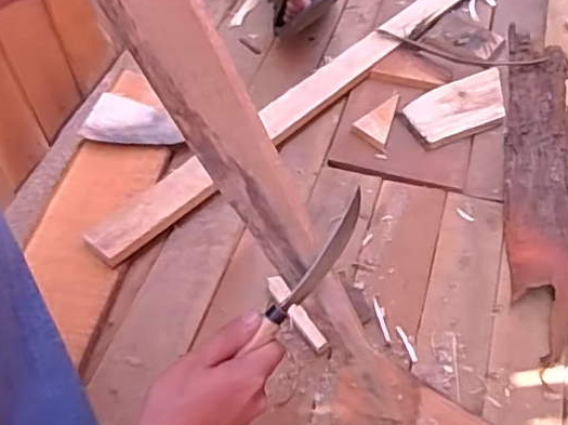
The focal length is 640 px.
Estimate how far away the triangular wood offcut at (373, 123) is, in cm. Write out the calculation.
Opposite edges: (396, 93), (380, 151)
Physical span ~ 8.8 cm
Apparent span = sqrt((396 - 380)**2 + (151 - 93)**2) = 60 px
Depth = focal length * physical span / apparent span = 640 * 8.8 / 60 = 93.9 cm
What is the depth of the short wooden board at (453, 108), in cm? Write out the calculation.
Opposite edges: (410, 127), (503, 94)
Physical span ~ 15.0 cm
Apparent span = sqrt((503 - 410)**2 + (127 - 94)**2) = 99 px
Depth = focal length * physical span / apparent span = 640 * 15.0 / 99 = 97.0 cm
